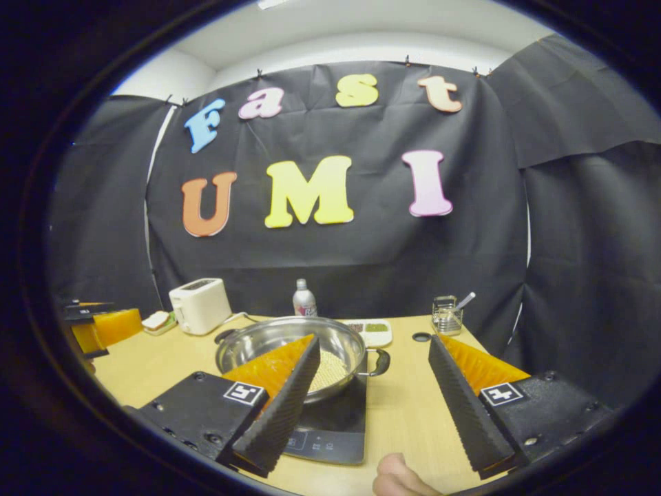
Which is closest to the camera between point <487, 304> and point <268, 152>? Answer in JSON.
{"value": "point <487, 304>"}
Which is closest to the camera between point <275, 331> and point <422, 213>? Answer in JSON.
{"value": "point <275, 331>"}
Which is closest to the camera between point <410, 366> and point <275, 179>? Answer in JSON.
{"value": "point <410, 366>"}
